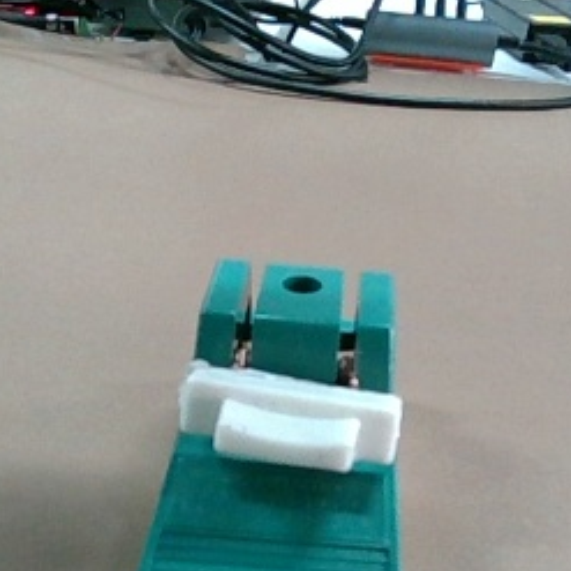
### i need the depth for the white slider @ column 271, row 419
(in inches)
5.8 in

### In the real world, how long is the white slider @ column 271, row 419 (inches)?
1.5 in

